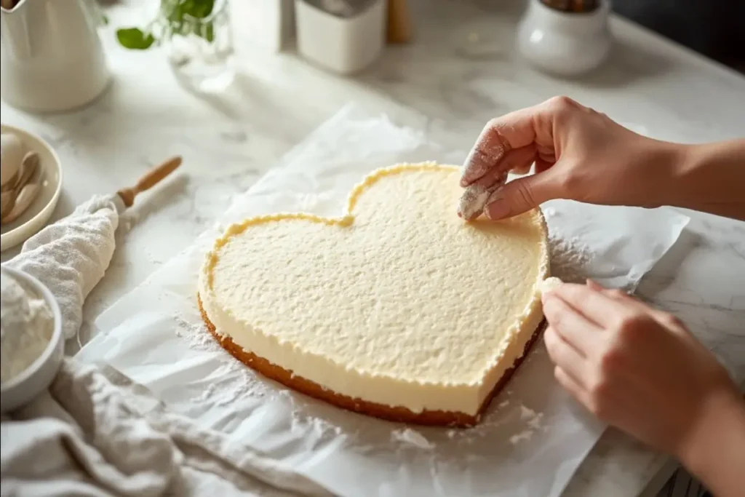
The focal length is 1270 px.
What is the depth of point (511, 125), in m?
1.06
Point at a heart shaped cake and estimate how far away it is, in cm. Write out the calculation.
Position in the image: (383, 297)
Edges: (198, 297), (538, 300)
Apparent span = sqrt((538 - 198)**2 + (300 - 297)**2) = 340 px
Real span ~ 27.0 cm
Depth = focal length * real span / apparent span = 1270 * 27.0 / 340 = 100.9 cm
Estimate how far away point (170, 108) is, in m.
1.27
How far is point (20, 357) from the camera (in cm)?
91.7
